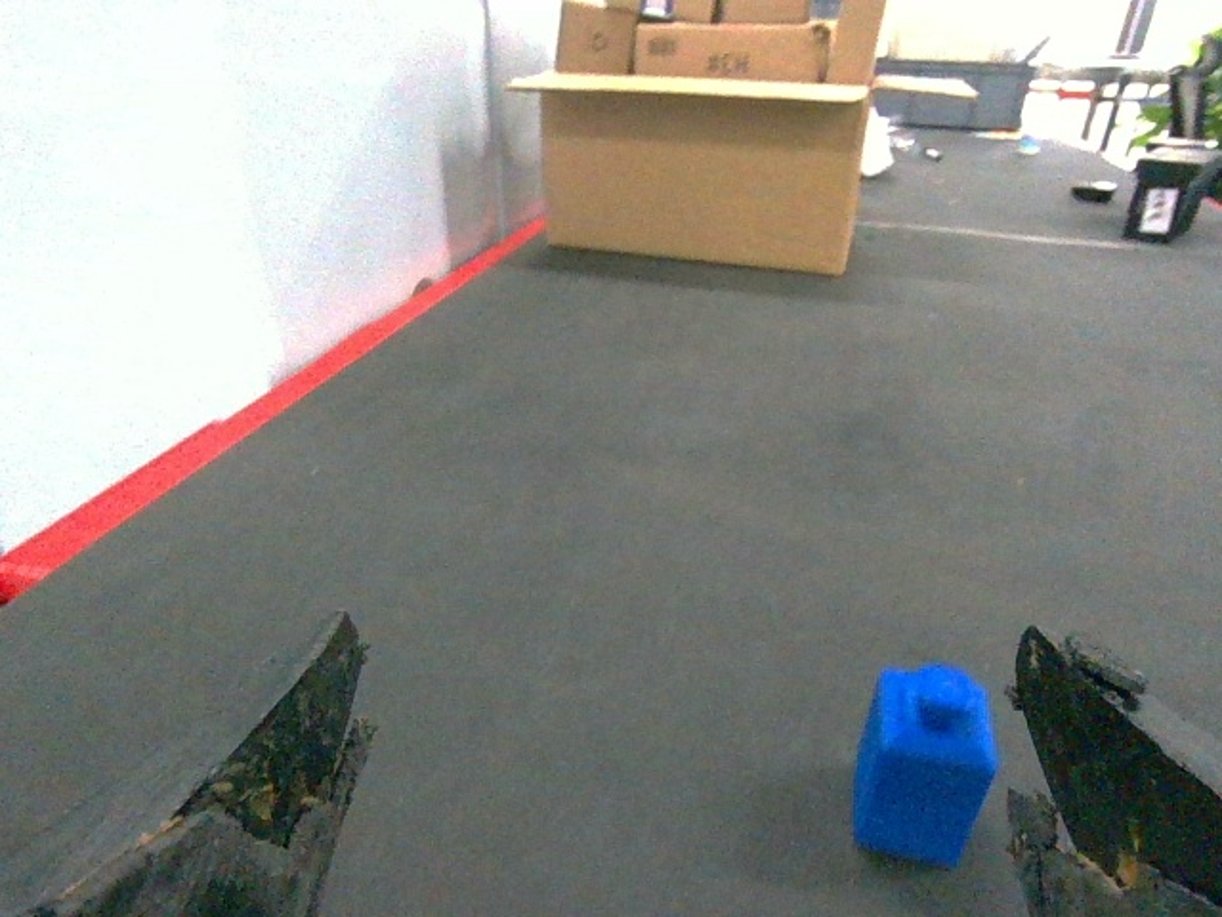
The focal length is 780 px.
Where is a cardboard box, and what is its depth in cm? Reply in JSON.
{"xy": [715, 52], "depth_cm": 104.1}
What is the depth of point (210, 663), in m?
0.445
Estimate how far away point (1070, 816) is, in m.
0.088
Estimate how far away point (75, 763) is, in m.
0.384
